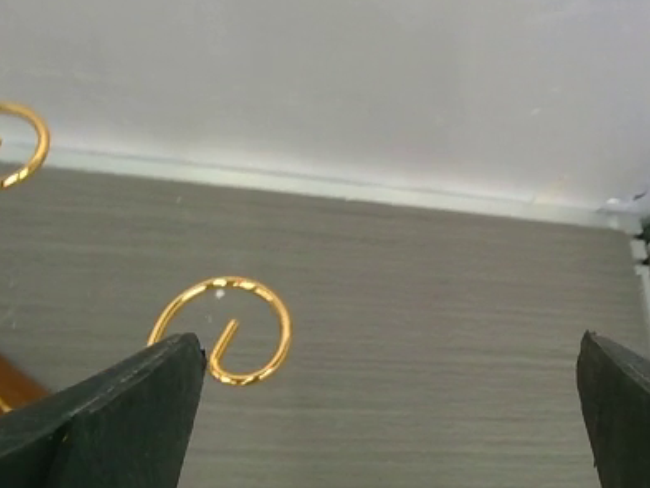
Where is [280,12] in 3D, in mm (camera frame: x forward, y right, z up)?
(462, -30, 160)

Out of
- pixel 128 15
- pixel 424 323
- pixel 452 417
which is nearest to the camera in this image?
pixel 128 15

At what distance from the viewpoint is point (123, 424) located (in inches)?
4.37

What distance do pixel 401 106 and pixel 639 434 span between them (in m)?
0.456

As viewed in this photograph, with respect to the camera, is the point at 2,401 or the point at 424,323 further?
the point at 424,323

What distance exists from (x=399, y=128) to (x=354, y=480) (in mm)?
292

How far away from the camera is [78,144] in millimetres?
599

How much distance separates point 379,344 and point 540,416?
0.148 meters

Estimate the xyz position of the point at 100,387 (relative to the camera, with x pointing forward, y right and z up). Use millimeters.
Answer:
(111, -37, -24)

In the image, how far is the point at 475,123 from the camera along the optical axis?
0.550 m

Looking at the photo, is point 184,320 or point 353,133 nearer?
point 184,320

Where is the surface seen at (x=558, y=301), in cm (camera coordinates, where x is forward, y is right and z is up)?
(58.0, 21.6, -5.3)

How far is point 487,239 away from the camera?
60.3 cm

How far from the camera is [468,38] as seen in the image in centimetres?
47.0

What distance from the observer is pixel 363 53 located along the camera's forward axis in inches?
19.29

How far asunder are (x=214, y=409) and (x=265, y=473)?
0.063m

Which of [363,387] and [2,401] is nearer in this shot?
[2,401]

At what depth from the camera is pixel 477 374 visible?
0.538 m

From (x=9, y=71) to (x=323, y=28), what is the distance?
0.248m

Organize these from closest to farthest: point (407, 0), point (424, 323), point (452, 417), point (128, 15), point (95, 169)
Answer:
point (407, 0)
point (128, 15)
point (452, 417)
point (424, 323)
point (95, 169)

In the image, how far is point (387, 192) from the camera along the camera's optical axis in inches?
24.30

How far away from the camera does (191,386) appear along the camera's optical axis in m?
0.146

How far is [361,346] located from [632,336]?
25.6 cm
